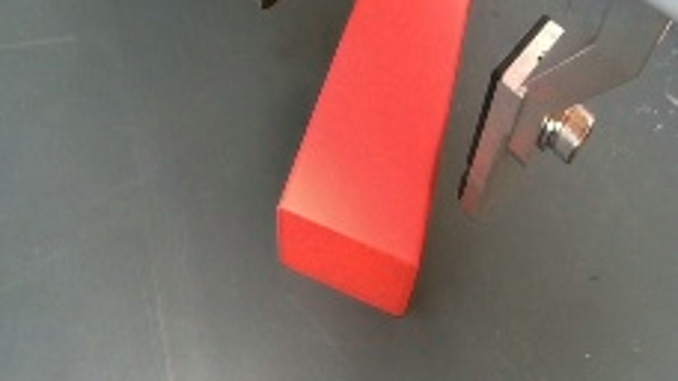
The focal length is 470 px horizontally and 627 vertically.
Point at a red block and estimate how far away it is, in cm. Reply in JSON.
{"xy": [355, 206], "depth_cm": 12.7}
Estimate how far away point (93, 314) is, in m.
0.135
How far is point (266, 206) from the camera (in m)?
0.156
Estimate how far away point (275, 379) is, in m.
0.130
